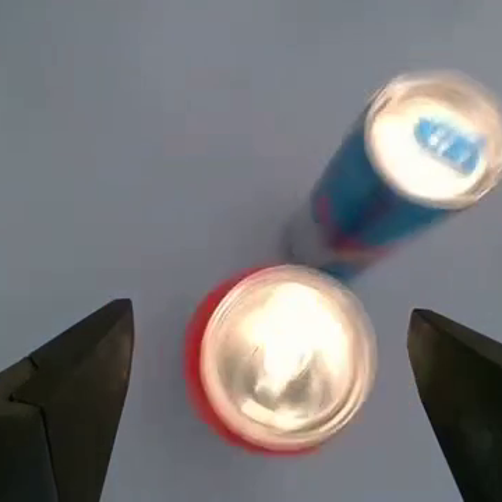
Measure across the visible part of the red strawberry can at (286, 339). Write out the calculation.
Physical size: about 5.9 cm
Endpoints: (286, 265), (286, 452)
Apparent size = 452 - 265 = 187 px
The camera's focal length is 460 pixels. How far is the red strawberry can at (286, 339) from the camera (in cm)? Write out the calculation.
Distance from the camera = focal length * physical size / apparent size = 460 * 5.9 / 187 = 14.5 cm
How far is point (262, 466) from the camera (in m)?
0.264
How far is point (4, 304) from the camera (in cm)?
27.6
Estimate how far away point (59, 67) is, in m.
0.326
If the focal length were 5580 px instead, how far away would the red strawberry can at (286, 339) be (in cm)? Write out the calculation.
Distance from the camera = focal length * physical size / apparent size = 5580 * 5.9 / 187 = 176.1 cm
